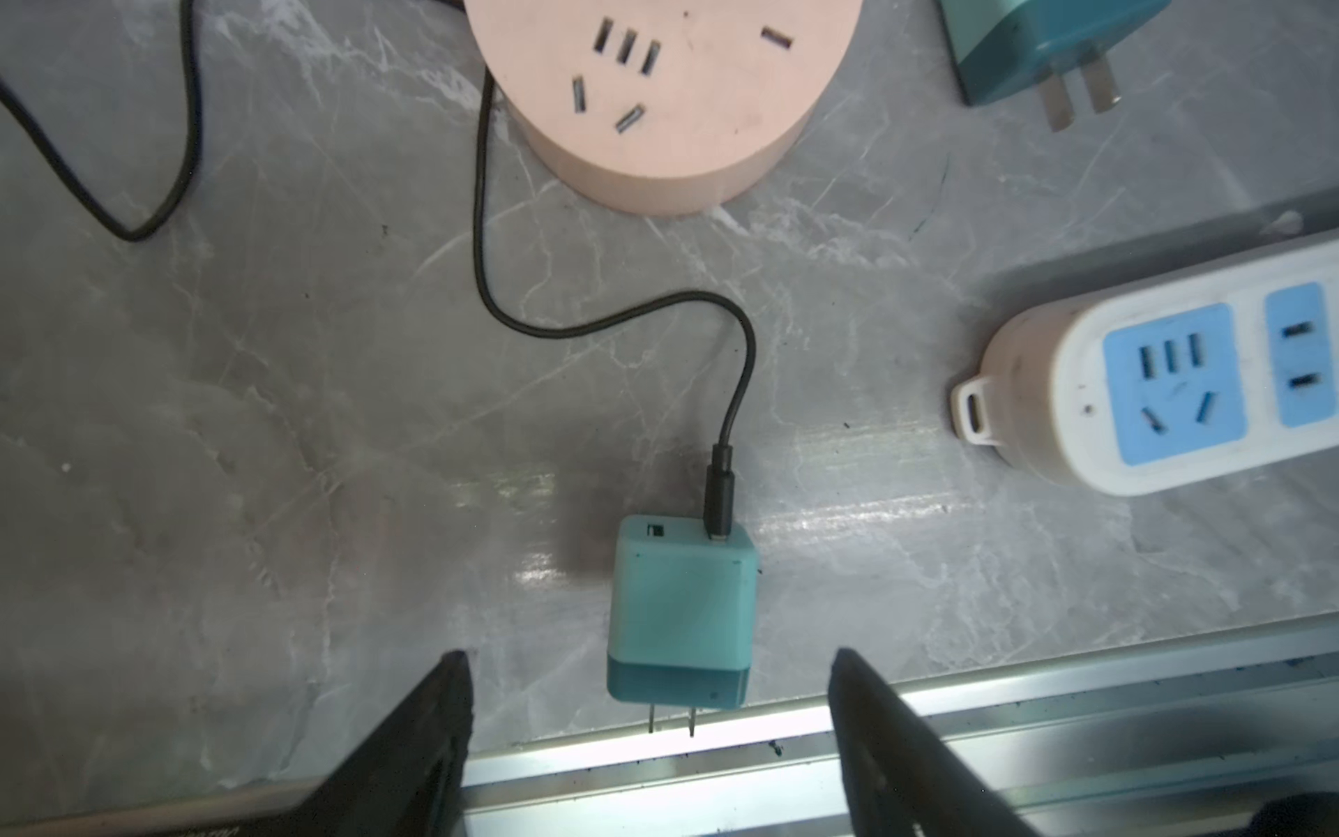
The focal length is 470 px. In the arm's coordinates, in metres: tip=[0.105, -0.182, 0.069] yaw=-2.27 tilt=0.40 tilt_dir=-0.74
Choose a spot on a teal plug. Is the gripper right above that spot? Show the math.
Teal plug: at (681, 616)
Where the gripper would land: (646, 611)
Offset right in the picture ≈ 0.008 m
Offset up in the picture ≈ -0.001 m
Picture right, in the arm's axes = (cos(yaw), sin(yaw)) = (cos(-2.27), sin(-2.27)) = (-0.644, -0.765)
Picture up, in the arm's axes = (-sin(yaw), cos(yaw)) = (0.765, -0.644)
Move = offset right × picture right + offset up × picture up = 0.008 × (-0.644, -0.765) + (-0.001) × (0.765, -0.644) = (-0.006, -0.005) m
Goal = tip + move = (0.105, -0.182) + (-0.006, -0.005) = (0.099, -0.187) m
Distance to move = √((-0.006)² + (-0.005)²) = 0.008 m
Lined up (within 0.02 m)? 0.008 < 0.02, so yes
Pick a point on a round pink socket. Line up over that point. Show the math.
Round pink socket: at (667, 95)
Where the gripper would land: (646, 611)
Offset right in the picture ≈ 0.006 m
Offset up in the picture ≈ 0.124 m
Picture right, in the arm's axes = (cos(yaw), sin(yaw)) = (cos(-2.27), sin(-2.27)) = (-0.644, -0.765)
Picture up, in the arm's axes = (-sin(yaw), cos(yaw)) = (0.765, -0.644)
Move = offset right × picture right + offset up × picture up = 0.006 × (-0.644, -0.765) + 0.124 × (0.765, -0.644) = (0.091, -0.084) m
Goal = tip + move = (0.105, -0.182) + (0.091, -0.084) = (0.196, -0.266) m
Distance to move = √(0.091² + (-0.084)²) = 0.124 m
Lined up before the move (within 0.02 m)? 0.124 ≥ 0.02, so no
